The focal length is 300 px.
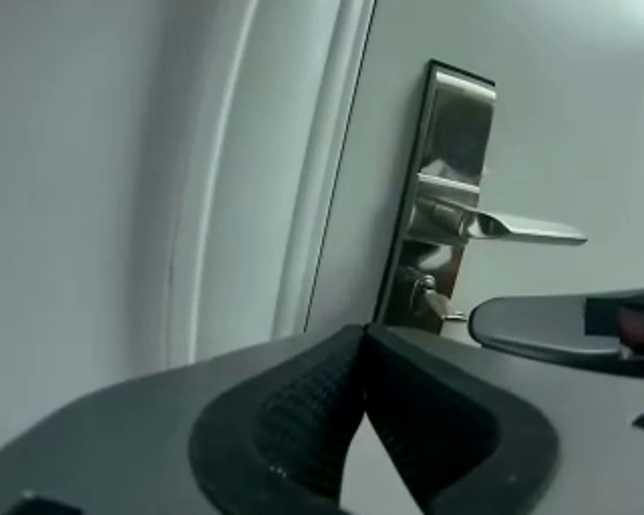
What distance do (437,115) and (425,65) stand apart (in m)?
0.05

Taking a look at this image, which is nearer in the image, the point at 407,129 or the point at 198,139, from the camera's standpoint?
the point at 198,139

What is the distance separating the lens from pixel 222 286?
0.751 feet

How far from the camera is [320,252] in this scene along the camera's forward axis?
0.25m

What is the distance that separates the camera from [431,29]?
0.20 metres

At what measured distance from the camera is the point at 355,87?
8.35 inches

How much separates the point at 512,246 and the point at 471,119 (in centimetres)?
13.9

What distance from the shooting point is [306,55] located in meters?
0.19

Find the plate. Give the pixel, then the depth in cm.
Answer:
(455,169), 23.2 cm

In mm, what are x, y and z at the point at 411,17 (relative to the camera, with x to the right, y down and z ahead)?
(73, -198, 194)

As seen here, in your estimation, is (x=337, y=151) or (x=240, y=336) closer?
(x=337, y=151)

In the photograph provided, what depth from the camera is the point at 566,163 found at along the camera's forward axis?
0.26m

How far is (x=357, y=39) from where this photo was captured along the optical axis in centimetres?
19.5

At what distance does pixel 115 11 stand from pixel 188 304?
0.23 metres

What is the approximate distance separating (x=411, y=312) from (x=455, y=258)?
2.46 inches

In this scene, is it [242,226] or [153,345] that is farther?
[153,345]

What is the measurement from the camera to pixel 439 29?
199 mm

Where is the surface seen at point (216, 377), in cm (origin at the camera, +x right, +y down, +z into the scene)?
(-2.7, 3.2, 7.9)
